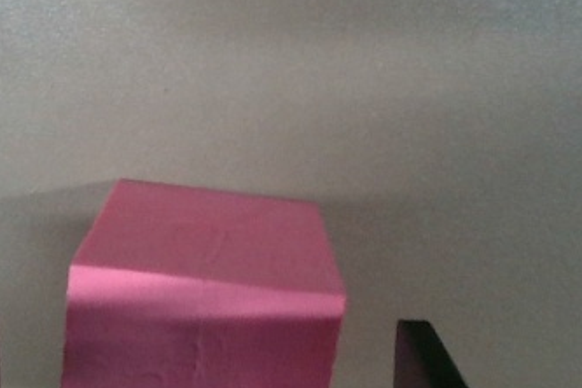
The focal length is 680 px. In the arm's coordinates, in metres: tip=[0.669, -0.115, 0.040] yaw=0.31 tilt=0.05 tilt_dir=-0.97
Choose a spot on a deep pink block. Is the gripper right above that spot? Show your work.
Deep pink block: at (205, 292)
Spot straight below the gripper: (197, 354)
Gap right in the picture ≈ 0.003 m
Gap up in the picture ≈ 0.023 m
Picture right, in the arm's axes = (cos(yaw), sin(yaw)) = (cos(0.31), sin(0.31)) = (0.952, 0.305)
Picture up, in the arm's axes = (-sin(yaw), cos(yaw)) = (-0.305, 0.952)
Move = gap right × picture right + gap up × picture up = 0.003 × (0.952, 0.305) + 0.023 × (-0.305, 0.952) = (-0.004, 0.023) m
Goal = tip + move = (0.669, -0.115) + (-0.004, 0.023) = (0.665, -0.092) m
Distance to move = √((-0.004)² + 0.023²) = 0.023 m
Lined up (within 0.02 m)? 0.023 ≥ 0.02, so no
